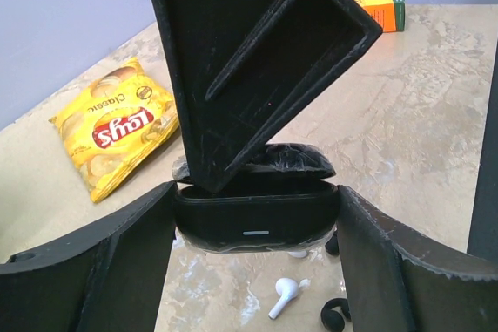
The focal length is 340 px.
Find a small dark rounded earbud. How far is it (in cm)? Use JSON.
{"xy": [332, 319], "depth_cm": 24.0}
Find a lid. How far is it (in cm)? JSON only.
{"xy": [260, 29], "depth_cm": 9.8}
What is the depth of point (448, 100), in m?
0.391
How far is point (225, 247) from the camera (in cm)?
13.2
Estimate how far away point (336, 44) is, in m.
0.099
